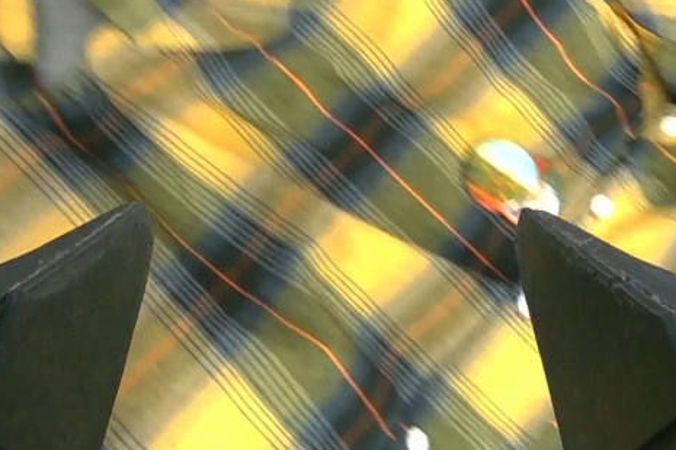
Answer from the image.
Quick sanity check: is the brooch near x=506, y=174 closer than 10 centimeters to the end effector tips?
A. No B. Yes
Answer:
A
